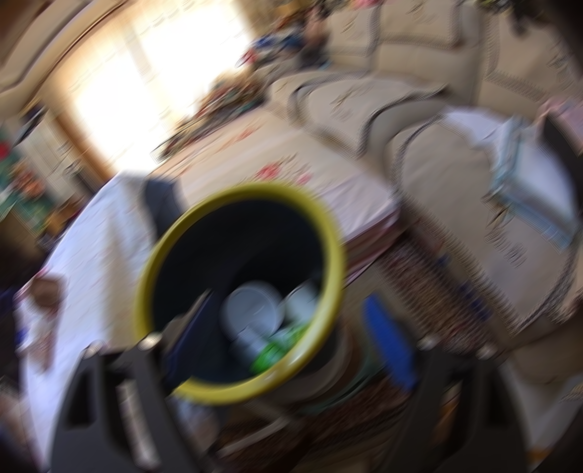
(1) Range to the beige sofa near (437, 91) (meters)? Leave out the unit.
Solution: 0.662
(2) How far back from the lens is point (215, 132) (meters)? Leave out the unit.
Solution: 1.989
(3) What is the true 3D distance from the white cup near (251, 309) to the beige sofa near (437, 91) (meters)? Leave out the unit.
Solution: 1.090
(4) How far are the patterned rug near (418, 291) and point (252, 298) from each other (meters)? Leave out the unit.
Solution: 0.672
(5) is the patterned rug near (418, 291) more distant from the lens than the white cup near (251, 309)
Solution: Yep
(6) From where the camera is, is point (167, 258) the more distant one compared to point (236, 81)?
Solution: Nope
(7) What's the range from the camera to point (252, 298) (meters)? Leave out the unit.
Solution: 0.352
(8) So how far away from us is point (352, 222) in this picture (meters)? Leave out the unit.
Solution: 0.769
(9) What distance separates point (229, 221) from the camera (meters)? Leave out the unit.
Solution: 0.281
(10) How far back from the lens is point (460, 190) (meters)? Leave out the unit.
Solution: 0.426
